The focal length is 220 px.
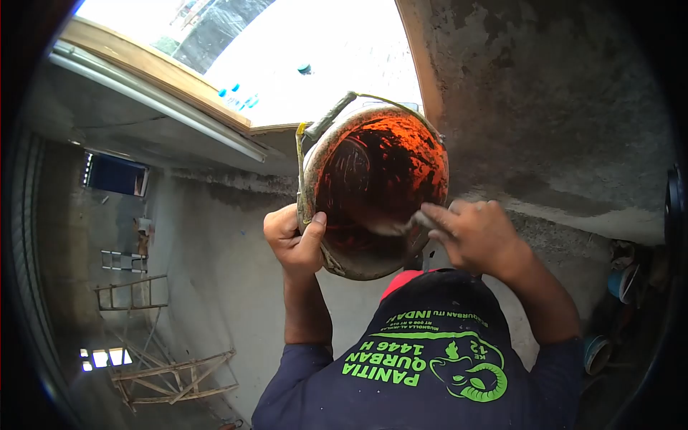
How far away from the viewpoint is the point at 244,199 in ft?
6.988

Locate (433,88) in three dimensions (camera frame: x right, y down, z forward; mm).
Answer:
(171, -251, 346)

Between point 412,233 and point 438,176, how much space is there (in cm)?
12.7

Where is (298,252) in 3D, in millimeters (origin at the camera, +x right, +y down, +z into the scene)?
(-55, 41, 263)

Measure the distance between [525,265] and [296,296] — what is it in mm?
347

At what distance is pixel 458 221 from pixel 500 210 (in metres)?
0.066

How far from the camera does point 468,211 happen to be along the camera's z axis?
248 millimetres

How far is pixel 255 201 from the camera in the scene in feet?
6.738

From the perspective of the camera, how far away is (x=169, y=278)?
2.420 meters

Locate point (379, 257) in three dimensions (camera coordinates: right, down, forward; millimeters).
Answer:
(69, 76, 424)

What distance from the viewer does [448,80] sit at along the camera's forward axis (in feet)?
0.989

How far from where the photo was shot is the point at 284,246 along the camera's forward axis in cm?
27.1

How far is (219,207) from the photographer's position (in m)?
2.202

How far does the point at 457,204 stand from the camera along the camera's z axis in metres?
0.285

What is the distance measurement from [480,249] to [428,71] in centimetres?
30.5

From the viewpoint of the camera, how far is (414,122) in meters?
0.304
